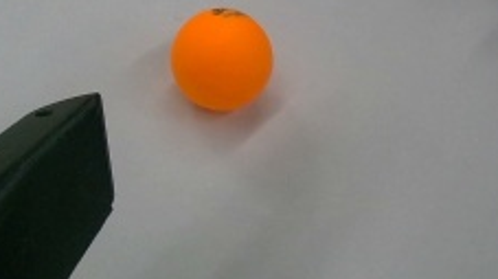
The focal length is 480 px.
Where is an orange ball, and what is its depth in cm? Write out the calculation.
Pixel: (220, 47)
Edge pixels: (221, 9), (221, 110)
Size in pixels = 110 - 9 = 101 px
Actual size ~ 3.8 cm
Distance = focal length * actual size / size in pixels = 480 * 3.8 / 101 = 18.1 cm
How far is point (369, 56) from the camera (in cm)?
23.6
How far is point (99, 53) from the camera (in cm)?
20.5
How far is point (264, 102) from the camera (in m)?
0.207
